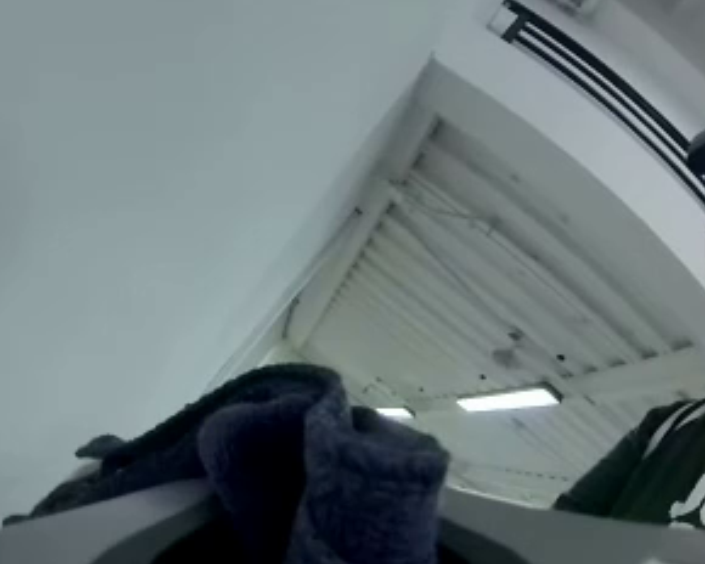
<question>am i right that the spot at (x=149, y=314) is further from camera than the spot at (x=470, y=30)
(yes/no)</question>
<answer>no</answer>
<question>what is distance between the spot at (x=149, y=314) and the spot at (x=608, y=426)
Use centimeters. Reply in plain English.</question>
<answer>In the real scene, the spot at (x=149, y=314) and the spot at (x=608, y=426) are separated by 311 centimetres, point to point.</answer>
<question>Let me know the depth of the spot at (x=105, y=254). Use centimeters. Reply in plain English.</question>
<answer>The spot at (x=105, y=254) is at a depth of 41 centimetres.</answer>
